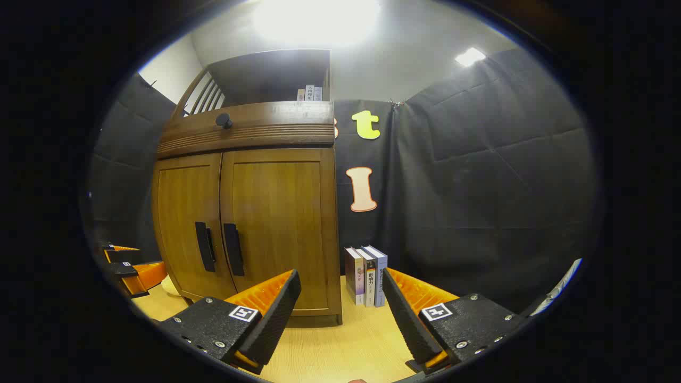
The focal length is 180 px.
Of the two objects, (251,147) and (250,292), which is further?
(251,147)

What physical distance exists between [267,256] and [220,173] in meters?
0.262

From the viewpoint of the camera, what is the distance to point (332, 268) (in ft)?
1.276

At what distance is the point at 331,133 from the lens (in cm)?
39.9

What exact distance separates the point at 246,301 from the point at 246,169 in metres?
0.357

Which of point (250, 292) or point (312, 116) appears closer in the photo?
point (250, 292)

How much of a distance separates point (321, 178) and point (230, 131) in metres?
0.290

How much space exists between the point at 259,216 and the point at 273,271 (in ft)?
0.527

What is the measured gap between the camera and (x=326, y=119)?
0.401 m

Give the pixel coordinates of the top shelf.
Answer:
[308,93]

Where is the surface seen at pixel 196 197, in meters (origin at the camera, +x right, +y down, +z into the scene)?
(-0.379, 0.004, 0.326)

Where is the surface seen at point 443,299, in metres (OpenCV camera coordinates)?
(0.067, 0.077, 0.077)

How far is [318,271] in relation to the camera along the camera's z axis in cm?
38.4

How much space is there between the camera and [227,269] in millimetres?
336

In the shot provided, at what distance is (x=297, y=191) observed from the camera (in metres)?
0.382

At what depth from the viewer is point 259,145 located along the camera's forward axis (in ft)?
1.200

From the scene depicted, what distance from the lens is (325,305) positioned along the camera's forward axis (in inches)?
15.35
